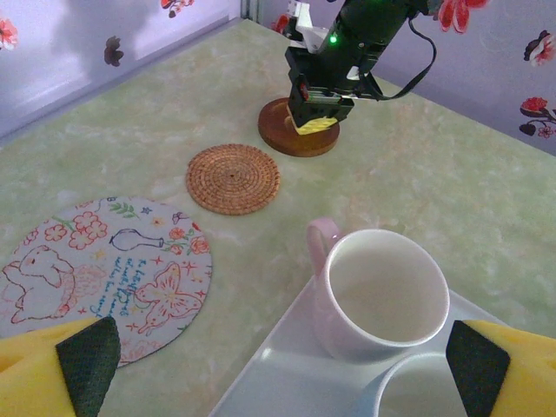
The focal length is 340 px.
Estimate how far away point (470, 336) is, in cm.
8.7
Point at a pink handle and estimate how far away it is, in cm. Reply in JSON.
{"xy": [327, 228], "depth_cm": 25.5}
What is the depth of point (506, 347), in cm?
7.4
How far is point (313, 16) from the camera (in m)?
0.639
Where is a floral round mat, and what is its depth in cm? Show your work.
Pixel: (104, 265)
Edges: (13, 252), (203, 301)
Span in the image = √((203 − 13)² + (301 − 252)²) = 196 px
Physical span ≈ 18.3 cm
Depth = focal length × physical span ÷ span in the image = 340 × 18.3 ÷ 196 = 31.7 cm
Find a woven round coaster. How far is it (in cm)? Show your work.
Pixel: (233, 179)
Edges: (186, 179), (280, 179)
Span in the image = 280 − 186 = 94 px
Physical span ≈ 10.7 cm
Depth = focal length × physical span ÷ span in the image = 340 × 10.7 ÷ 94 = 38.7 cm
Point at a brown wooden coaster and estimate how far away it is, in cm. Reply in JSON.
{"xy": [278, 137], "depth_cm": 43.0}
